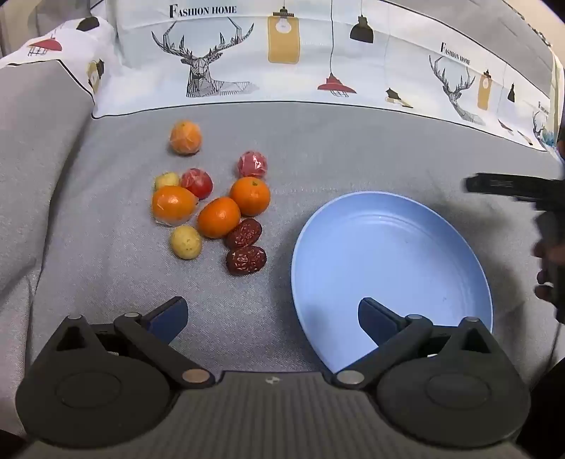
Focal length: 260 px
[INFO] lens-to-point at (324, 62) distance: 17 in
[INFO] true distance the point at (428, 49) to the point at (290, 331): 26 in
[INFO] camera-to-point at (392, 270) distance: 9 in
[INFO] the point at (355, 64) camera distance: 17 in
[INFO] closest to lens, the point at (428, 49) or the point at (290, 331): the point at (290, 331)
